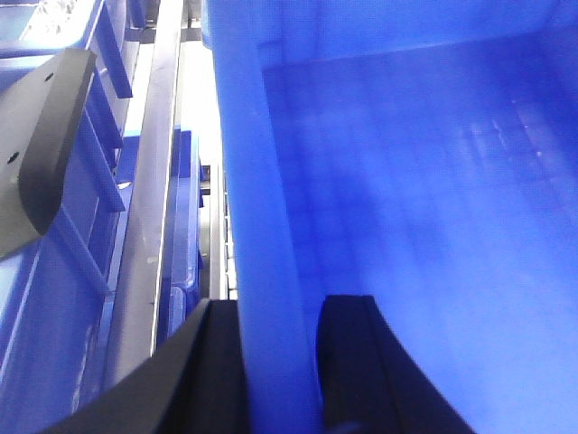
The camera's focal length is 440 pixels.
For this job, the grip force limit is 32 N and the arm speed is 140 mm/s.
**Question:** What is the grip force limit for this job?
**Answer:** 32 N

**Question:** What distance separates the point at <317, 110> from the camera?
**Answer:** 32.6cm

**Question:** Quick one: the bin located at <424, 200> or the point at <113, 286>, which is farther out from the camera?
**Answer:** The point at <113, 286>

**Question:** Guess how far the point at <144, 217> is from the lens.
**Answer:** 43.4cm

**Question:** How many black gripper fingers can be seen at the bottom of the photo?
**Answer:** Two

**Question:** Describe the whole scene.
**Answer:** The view is close up and mostly blue, with a smooth, empty-looking surface filling the right side. On the left are a long grey strip, more blue structure and a dark grey block with rounded corners. Part of the black gripper shows at the bottom edge.

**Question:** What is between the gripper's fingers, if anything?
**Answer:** The raised blue rim

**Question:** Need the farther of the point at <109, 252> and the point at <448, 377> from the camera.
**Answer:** The point at <109, 252>

